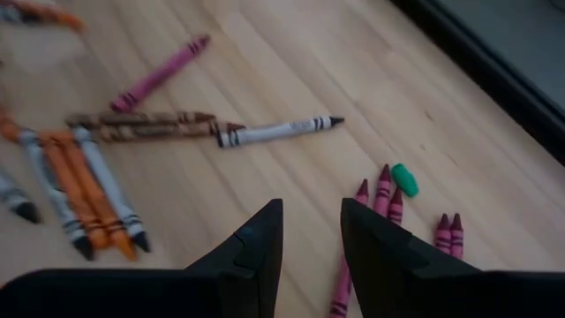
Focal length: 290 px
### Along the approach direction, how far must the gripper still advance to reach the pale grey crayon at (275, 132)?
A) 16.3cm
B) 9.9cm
B) 9.9cm

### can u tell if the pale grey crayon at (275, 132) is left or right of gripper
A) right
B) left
B) left

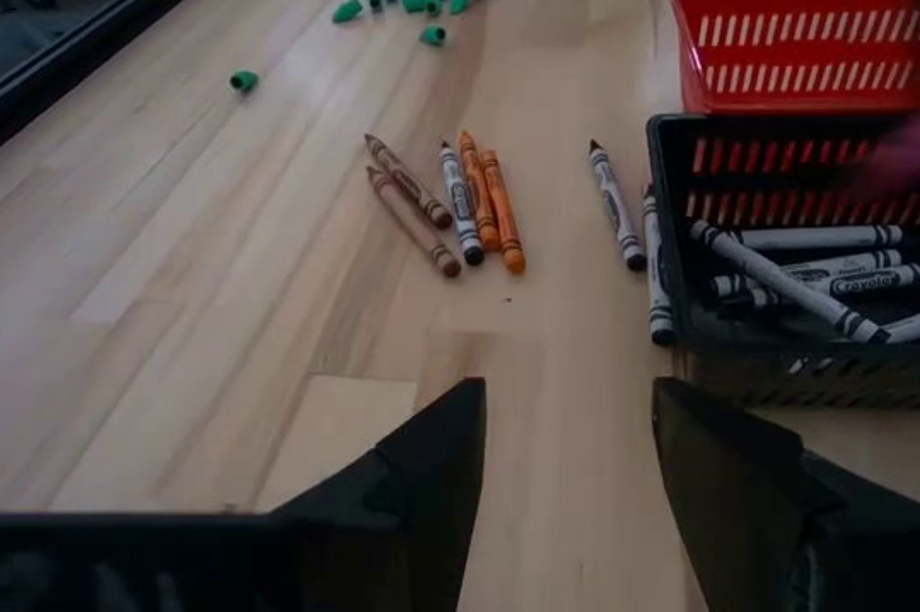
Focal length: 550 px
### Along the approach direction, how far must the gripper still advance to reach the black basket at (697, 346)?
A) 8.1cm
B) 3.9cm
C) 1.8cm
B) 3.9cm

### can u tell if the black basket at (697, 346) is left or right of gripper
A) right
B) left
A) right

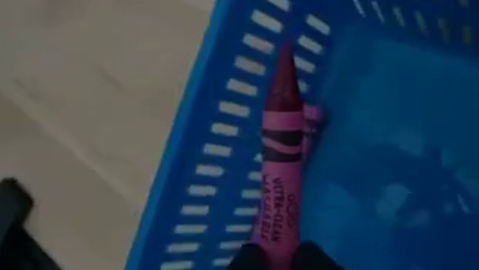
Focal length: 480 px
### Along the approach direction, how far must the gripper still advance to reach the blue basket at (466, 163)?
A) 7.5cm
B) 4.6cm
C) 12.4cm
B) 4.6cm

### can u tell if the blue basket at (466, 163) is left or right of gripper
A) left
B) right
B) right

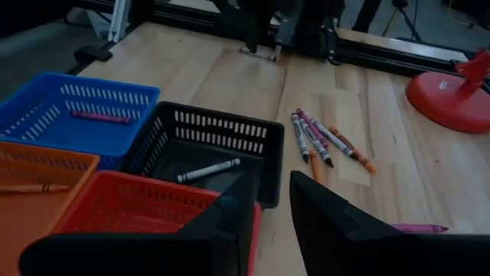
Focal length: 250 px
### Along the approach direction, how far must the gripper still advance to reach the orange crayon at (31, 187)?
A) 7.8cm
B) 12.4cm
B) 12.4cm

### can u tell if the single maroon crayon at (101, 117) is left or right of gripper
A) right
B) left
B) left

